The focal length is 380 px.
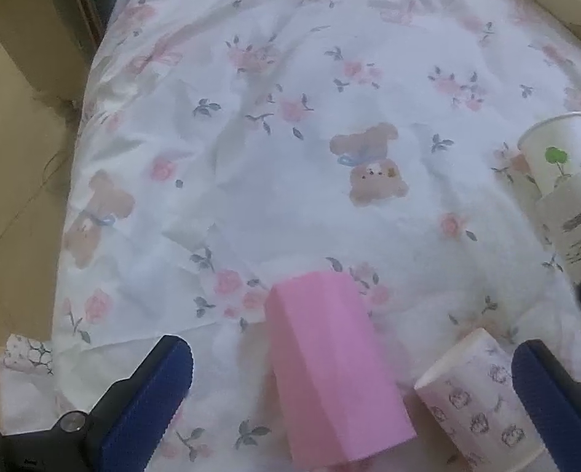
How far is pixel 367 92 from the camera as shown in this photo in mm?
285

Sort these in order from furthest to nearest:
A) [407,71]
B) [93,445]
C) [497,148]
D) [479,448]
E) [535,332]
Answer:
[407,71] → [497,148] → [535,332] → [479,448] → [93,445]

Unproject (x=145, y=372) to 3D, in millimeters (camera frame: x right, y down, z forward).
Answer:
(-41, 37, 93)

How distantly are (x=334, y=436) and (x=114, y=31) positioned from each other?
371 millimetres

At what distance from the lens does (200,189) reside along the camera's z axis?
0.249m

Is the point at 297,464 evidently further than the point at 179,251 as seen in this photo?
No

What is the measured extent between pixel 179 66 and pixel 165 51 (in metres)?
0.025

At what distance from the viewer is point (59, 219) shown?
0.785 metres

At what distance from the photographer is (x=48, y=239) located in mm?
771

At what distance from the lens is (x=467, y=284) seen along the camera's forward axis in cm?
23.4

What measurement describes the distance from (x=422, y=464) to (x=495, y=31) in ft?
1.348

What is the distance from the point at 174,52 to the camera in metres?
0.287

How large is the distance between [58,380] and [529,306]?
12.84 inches

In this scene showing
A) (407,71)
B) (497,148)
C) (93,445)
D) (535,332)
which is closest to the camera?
(93,445)

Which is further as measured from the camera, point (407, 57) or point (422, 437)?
point (407, 57)

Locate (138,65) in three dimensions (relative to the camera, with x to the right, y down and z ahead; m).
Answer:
(-0.134, -0.142, 0.281)

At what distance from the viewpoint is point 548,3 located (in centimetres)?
31.8

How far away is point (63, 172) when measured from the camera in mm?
822

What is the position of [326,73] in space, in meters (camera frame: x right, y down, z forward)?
(0.026, -0.133, 0.288)

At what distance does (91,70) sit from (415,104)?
302 millimetres

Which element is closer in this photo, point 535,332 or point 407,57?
point 535,332

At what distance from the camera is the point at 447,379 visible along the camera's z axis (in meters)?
0.171

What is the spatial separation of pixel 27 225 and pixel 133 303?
2.657 ft
